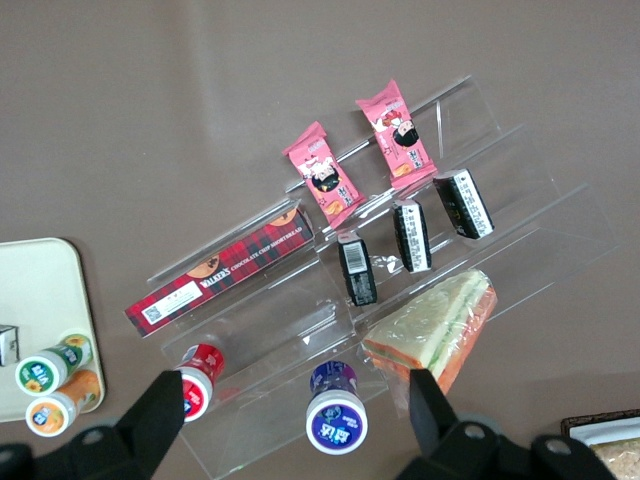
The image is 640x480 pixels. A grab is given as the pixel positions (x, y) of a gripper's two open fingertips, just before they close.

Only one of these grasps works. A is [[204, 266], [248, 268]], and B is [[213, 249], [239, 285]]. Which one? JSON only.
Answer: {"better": "B", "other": "too_narrow"}

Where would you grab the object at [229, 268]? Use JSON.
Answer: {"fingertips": [[210, 246], [238, 290]]}

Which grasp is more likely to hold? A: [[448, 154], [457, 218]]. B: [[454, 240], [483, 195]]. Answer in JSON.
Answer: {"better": "B", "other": "finger_hits_object"}

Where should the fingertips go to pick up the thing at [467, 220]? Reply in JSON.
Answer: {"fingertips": [[431, 218], [489, 188]]}

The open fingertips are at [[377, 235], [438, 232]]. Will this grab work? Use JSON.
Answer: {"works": true}

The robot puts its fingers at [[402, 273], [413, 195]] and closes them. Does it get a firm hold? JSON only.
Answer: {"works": true}

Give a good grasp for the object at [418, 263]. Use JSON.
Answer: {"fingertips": [[386, 239], [430, 229]]}

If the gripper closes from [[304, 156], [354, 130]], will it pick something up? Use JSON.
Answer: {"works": false, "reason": "finger_hits_object"}

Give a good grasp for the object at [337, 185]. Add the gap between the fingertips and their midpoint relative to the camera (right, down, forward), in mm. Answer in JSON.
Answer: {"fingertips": [[298, 181], [337, 151]], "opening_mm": 62, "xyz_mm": [-9, -96, 500]}

